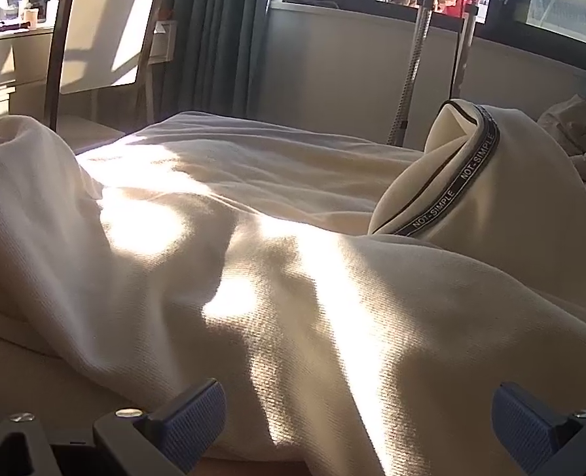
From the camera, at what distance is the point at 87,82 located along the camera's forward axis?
1225 mm

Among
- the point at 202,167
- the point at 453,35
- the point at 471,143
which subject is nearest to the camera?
the point at 471,143

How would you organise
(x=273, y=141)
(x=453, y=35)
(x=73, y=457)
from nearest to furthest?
(x=73, y=457) < (x=273, y=141) < (x=453, y=35)

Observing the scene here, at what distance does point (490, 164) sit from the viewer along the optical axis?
32.0 cm

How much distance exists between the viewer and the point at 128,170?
1.532 feet

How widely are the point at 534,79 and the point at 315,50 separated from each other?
807 mm

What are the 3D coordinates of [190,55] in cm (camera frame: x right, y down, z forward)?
(-41.4, -70.9, 180.5)

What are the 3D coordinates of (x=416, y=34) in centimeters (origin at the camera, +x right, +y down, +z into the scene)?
(33.8, -59.2, 130.0)

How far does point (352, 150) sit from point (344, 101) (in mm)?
1249

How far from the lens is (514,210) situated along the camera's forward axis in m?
0.329

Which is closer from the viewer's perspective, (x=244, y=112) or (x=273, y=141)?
(x=273, y=141)

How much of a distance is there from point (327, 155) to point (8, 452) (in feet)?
1.662

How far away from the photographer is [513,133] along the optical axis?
0.332 m

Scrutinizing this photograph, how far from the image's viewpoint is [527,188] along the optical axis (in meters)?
0.333

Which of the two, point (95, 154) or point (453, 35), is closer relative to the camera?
point (95, 154)

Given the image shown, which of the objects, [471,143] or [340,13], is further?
[340,13]

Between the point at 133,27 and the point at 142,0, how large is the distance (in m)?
0.083

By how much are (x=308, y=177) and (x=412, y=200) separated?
0.180 meters

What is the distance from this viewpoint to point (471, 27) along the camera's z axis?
4.014ft

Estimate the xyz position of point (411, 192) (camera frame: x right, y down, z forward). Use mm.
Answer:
(88, -35, 358)

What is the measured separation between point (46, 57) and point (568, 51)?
1.695 metres

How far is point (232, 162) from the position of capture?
51.5 cm

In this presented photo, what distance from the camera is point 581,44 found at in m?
1.465
